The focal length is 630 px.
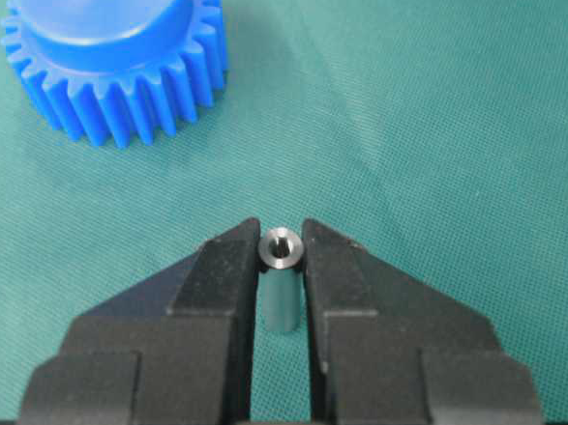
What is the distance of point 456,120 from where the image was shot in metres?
0.23

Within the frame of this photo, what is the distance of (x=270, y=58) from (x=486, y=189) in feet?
0.33

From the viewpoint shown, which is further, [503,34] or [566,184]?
[503,34]

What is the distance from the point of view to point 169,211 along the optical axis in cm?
21.9

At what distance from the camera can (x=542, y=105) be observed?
0.24 metres

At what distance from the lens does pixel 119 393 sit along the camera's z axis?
7.7cm

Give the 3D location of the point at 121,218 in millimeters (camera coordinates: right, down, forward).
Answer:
(-56, 2, 218)

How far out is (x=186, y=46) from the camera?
21.6 centimetres

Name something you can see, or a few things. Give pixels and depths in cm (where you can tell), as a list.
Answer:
- shaft [283, 249]
- gear [115, 54]: 20.5 cm

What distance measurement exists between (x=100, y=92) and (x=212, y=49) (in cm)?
4.3

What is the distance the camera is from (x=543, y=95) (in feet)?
0.79

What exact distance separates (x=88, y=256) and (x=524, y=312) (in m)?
0.14

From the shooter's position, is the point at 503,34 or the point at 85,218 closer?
the point at 85,218

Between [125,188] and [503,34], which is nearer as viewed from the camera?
[125,188]

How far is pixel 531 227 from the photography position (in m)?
0.21

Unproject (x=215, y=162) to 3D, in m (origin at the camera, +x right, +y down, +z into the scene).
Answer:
(-0.025, -0.018, 0.229)

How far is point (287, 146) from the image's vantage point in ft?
0.76
